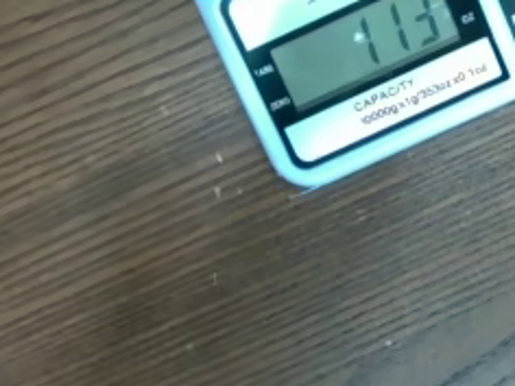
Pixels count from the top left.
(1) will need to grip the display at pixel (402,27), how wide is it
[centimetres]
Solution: 1.9 cm
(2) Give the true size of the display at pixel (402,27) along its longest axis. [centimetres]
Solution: 5.1 cm
